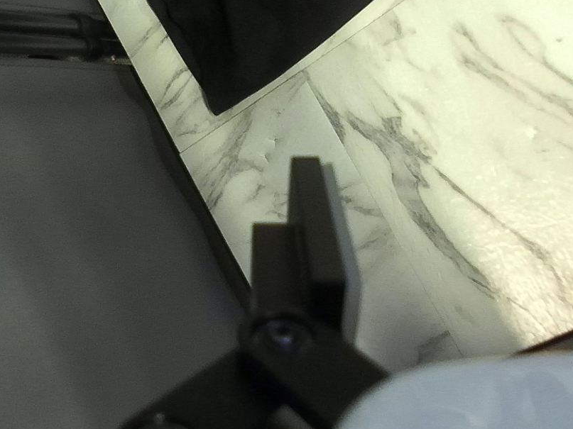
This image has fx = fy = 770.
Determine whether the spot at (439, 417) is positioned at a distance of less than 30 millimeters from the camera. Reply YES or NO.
NO

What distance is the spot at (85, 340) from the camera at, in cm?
59.1 centimeters

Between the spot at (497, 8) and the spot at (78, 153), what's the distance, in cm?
38.1 centimeters

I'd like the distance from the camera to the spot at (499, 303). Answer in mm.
668 millimeters

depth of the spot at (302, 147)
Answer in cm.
72.0 centimeters

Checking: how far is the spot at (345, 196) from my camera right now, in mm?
710 millimeters

